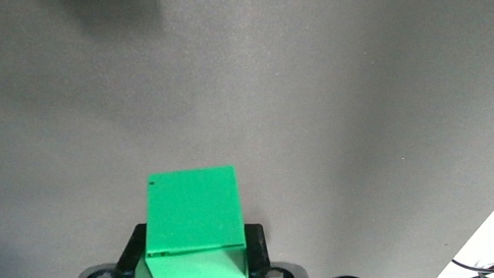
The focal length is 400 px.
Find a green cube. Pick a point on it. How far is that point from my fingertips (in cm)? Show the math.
Where the fingertips would meet: pixel (200, 263), depth ~ 16.4 cm
Green cube: pixel (195, 227), depth ~ 13.5 cm
Ahead = object depth - fingertip depth = 13.5 - 16.4 = -2.9 cm
Right of the fingertips ~ 0.0 cm
Down from the fingertips ~ -2.4 cm
Total distance = sqrt(ahead**2 + right**2 + down**2) = sqrt((-2.9)**2 + 0.0**2 + (-2.4)**2) = 3.8 cm
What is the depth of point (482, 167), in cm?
37.7
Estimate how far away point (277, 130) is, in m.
0.277
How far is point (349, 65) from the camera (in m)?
0.243
